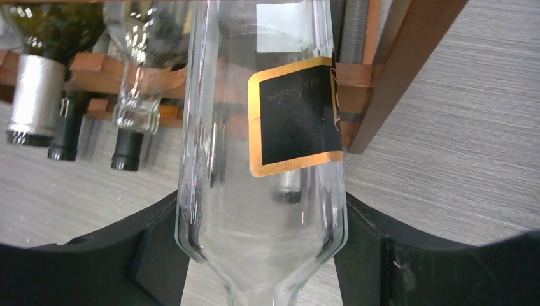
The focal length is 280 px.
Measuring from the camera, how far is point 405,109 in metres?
0.297

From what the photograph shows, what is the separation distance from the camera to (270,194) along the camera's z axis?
9.9cm

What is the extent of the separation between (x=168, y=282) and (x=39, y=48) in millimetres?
214

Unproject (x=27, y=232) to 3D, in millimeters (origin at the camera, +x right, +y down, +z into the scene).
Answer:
(-320, 102, 365)

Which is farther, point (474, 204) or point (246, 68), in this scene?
point (474, 204)

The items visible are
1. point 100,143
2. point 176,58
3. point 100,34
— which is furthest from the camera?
point 100,143

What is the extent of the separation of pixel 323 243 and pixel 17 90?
0.818ft

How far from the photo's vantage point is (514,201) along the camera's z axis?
0.855 ft

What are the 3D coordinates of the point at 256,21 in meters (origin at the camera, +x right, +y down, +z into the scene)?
(-0.004, -0.055, 0.112)

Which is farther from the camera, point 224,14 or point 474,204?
point 474,204

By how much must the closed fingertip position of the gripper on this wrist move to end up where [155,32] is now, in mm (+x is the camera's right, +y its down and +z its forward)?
(-73, -103, 38)

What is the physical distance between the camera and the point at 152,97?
19.4 cm

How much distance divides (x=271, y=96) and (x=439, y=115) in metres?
0.258

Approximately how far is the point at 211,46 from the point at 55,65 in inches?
6.88

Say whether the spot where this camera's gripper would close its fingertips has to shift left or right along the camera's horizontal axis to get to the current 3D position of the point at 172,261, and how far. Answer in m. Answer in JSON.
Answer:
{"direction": "left", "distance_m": 0.034}

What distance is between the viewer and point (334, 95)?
0.354ft

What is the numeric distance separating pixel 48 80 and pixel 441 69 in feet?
1.215

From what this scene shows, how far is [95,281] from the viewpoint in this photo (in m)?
0.060

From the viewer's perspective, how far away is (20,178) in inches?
15.13

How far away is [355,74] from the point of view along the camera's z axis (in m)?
0.162

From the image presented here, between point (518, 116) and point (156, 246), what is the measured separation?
34.9 centimetres

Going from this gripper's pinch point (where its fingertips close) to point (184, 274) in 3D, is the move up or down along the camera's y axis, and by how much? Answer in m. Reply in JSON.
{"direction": "down", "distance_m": 0.036}

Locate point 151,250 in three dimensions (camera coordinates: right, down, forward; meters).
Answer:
(-0.037, 0.031, 0.089)

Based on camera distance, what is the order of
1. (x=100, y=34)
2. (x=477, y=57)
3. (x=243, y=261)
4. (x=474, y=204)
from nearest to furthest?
(x=243, y=261)
(x=100, y=34)
(x=474, y=204)
(x=477, y=57)

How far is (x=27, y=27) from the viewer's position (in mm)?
204

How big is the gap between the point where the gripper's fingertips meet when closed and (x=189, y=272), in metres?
0.215

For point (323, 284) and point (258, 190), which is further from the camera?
point (323, 284)
